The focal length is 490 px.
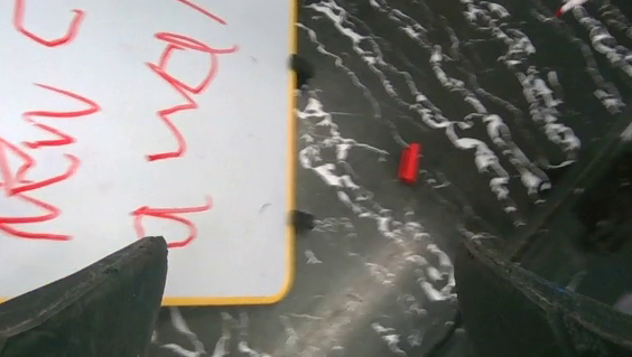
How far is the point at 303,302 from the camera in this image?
17.57 inches

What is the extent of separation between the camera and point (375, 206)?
1.600 ft

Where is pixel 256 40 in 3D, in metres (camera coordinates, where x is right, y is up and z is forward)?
(-0.054, 0.123, 0.438)

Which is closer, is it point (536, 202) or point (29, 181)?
point (29, 181)

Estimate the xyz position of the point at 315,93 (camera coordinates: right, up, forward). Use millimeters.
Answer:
(0, 87, 501)

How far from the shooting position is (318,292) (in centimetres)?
45.2

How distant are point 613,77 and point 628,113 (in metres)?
0.05

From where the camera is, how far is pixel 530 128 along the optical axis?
0.56m

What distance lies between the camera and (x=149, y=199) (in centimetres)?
33.7

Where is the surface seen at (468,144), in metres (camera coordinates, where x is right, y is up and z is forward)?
(0.168, 0.037, 0.533)

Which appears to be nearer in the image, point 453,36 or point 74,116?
point 74,116

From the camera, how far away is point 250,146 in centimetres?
41.4

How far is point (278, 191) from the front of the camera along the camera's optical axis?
430 mm

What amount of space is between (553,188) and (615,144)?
0.12 meters

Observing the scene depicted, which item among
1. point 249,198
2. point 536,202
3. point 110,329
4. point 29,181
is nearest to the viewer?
point 110,329

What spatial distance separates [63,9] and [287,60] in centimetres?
20.4

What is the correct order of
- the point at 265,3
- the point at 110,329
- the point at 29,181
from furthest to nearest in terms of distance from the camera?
the point at 265,3, the point at 29,181, the point at 110,329

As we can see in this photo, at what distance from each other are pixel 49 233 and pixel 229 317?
0.612 feet

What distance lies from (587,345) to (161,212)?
30.6cm

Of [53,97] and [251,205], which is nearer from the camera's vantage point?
[53,97]

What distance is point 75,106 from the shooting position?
309 millimetres

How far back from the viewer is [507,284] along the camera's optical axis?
0.352 feet

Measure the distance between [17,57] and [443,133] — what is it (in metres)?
0.40
